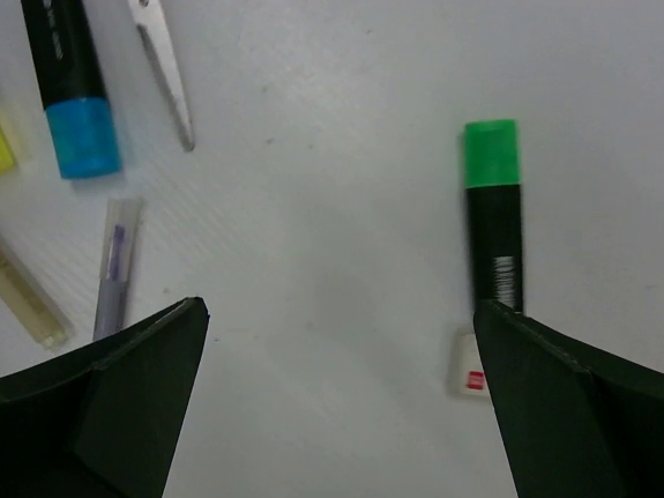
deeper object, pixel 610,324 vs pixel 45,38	Pixel 610,324
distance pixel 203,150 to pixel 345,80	8 cm
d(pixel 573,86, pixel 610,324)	13 cm
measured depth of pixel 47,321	21 cm
